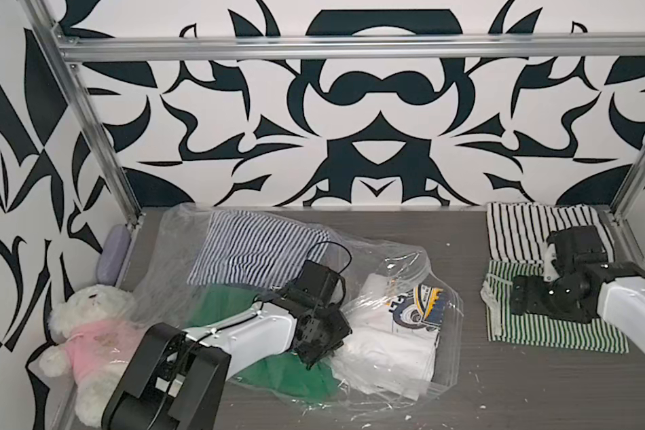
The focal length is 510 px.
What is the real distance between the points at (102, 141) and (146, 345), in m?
0.730
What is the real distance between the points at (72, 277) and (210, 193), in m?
0.357
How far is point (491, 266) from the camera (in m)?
1.097
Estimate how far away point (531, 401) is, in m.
0.929
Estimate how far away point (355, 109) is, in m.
1.071
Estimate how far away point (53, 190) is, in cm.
95.0
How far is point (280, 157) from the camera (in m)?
1.159
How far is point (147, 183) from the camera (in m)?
1.198
